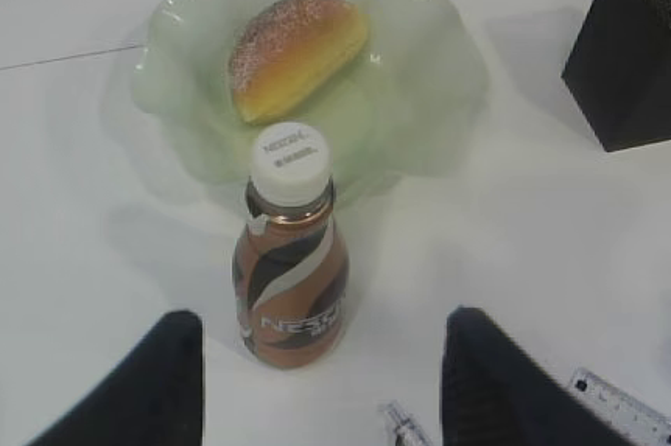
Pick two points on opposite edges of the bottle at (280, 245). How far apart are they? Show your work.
Physical size: about 5.0 cm
Opposite edges: (237, 245), (346, 245)
Size in pixels = 346 - 237 = 109 px
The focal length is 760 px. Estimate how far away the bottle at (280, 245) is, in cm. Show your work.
Distance = focal length * physical size / size in pixels = 760 * 5.0 / 109 = 34.9 cm
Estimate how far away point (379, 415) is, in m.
0.403
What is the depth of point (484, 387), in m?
0.096
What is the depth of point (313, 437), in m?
0.396
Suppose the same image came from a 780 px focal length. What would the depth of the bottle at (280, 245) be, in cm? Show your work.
Distance = focal length * physical size / size in pixels = 780 * 5.0 / 109 = 35.8 cm
